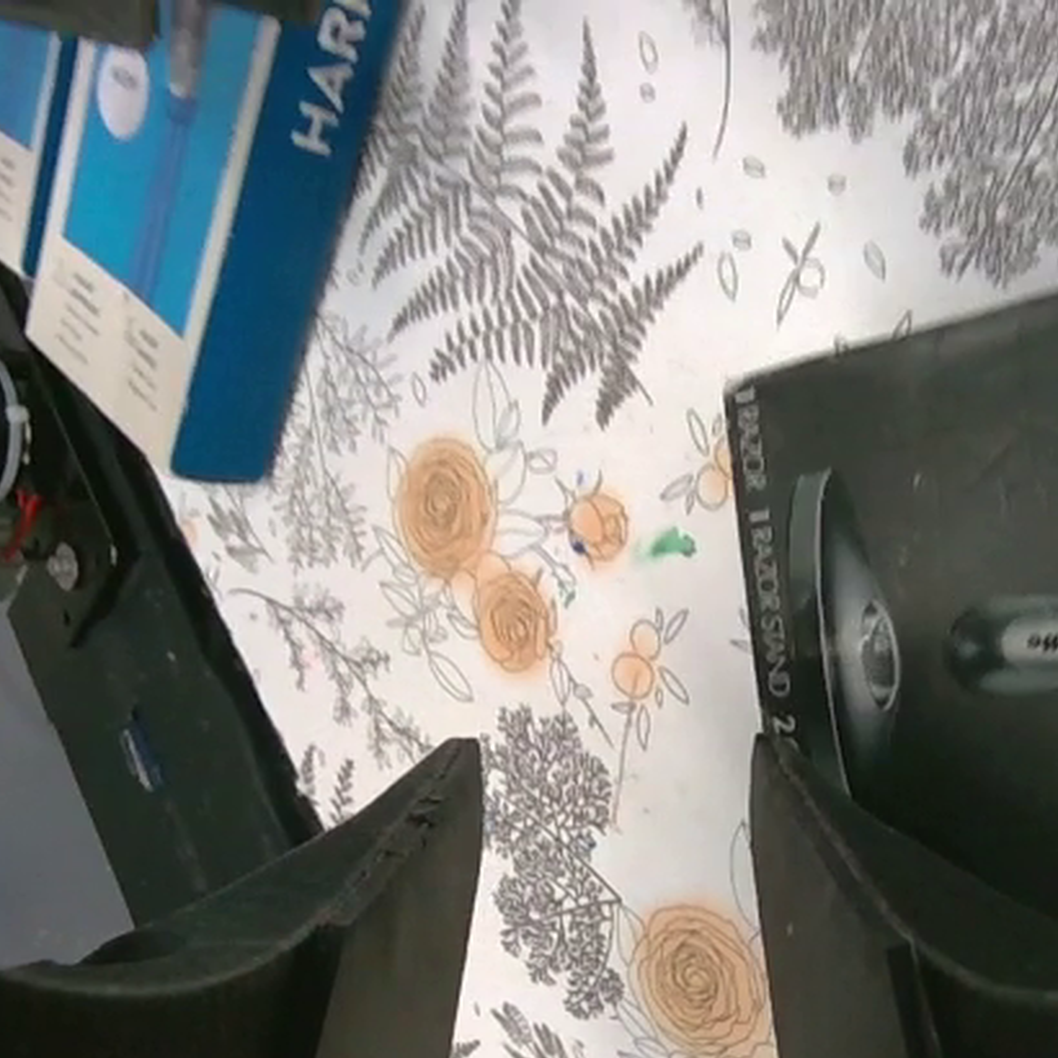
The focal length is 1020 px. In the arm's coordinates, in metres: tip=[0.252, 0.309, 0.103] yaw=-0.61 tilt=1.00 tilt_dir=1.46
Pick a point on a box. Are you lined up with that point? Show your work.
Box: pixel (215, 140)
Where the gripper would land if it went straight down: (863, 704)
Gap right in the image ≈ -0.178 m
Gap up in the image ≈ 0.152 m
Image right, in the arm's axes = (cos(yaw), sin(yaw)) = (cos(-0.61), sin(-0.61)) = (0.820, -0.573)
Image up, in the arm's axes = (-sin(yaw), cos(yaw)) = (0.573, 0.820)
Move = gap right × image right + gap up × image up = -0.178 × (0.820, -0.573) + 0.152 × (0.573, 0.820) = (-0.059, 0.227) m
New position = tip + move = (0.252, 0.309) + (-0.059, 0.227) = (0.193, 0.536) m
Distance to move = √((-0.059)² + 0.227²) = 0.235 m
Lined up (within 0.02 m)? 0.235 ≥ 0.02, so no
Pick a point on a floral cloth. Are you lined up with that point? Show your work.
Floral cloth: pixel (628, 207)
Where the gripper would land if it went straight down: (863, 704)
Gap right in the image ≈ -0.059 m
Gap up in the image ≈ 0.117 m
Image right, in the arm's axes = (cos(yaw), sin(yaw)) = (cos(-0.61), sin(-0.61)) = (0.820, -0.573)
Image up, in the arm's axes = (-sin(yaw), cos(yaw)) = (0.573, 0.820)
Move = gap right × image right + gap up × image up = -0.059 × (0.820, -0.573) + 0.117 × (0.573, 0.820) = (0.019, 0.130) m
New position = tip + move = (0.252, 0.309) + (0.019, 0.130) = (0.271, 0.439) m
Distance to move = √(0.019² + 0.130²) = 0.131 m
Lined up (within 0.02 m)? 0.131 ≥ 0.02, so no
